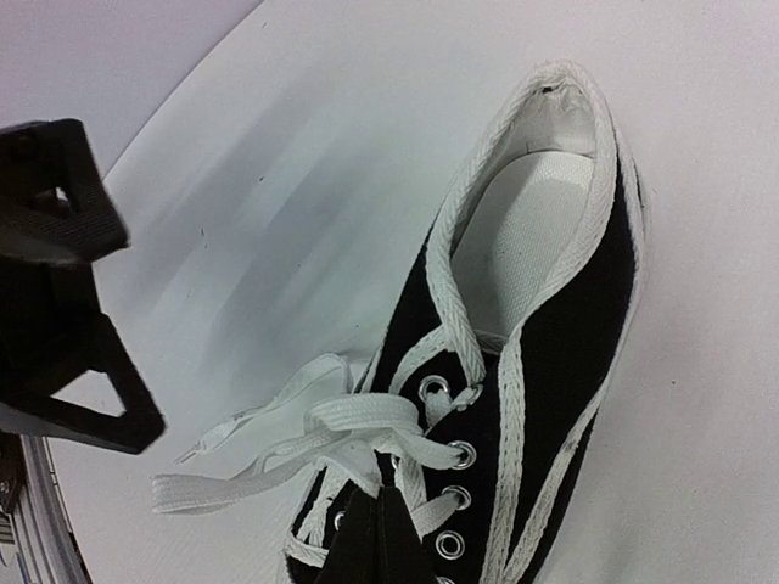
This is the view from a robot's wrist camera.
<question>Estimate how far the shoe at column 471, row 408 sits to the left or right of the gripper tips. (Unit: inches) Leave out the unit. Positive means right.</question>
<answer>+0.9</answer>
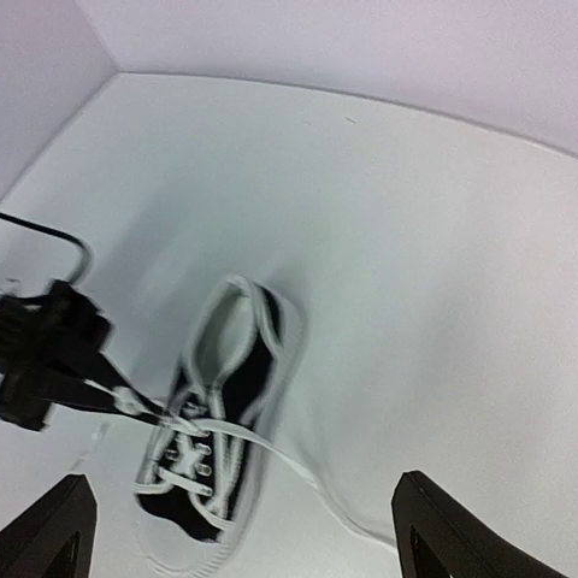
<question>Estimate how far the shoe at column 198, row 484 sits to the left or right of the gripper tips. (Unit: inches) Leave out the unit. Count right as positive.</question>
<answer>-1.3</answer>
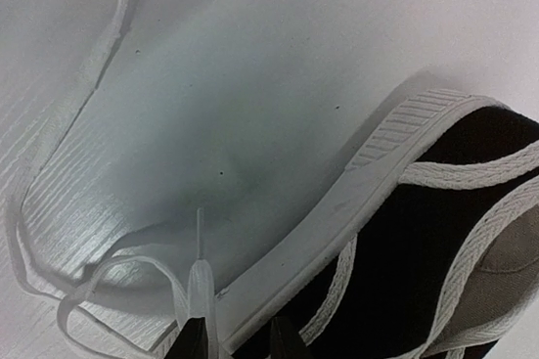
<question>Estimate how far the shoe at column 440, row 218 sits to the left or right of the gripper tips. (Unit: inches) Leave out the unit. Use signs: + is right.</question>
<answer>+2.3</answer>
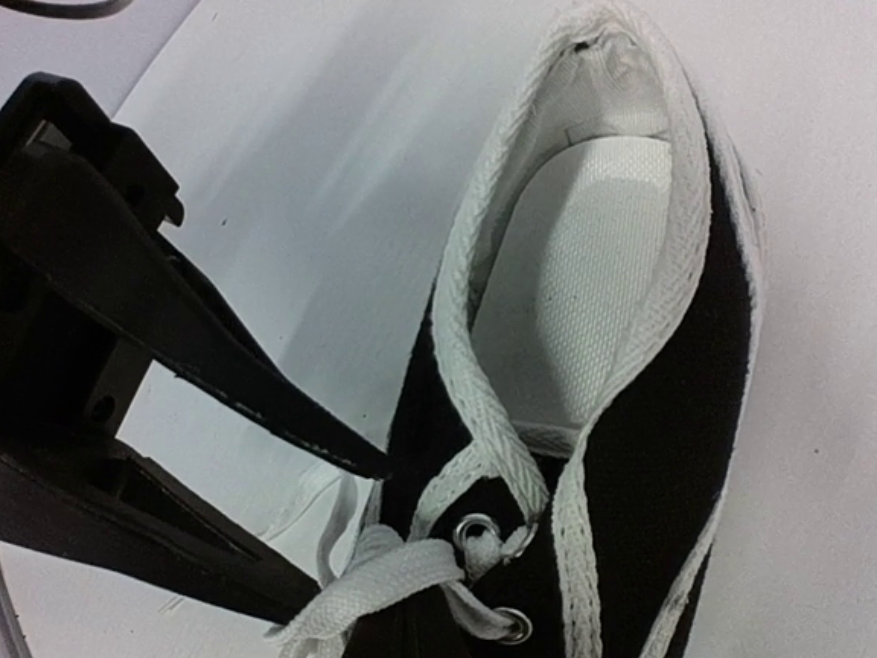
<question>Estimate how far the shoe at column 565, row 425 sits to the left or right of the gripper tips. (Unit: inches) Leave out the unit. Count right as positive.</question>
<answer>+1.4</answer>
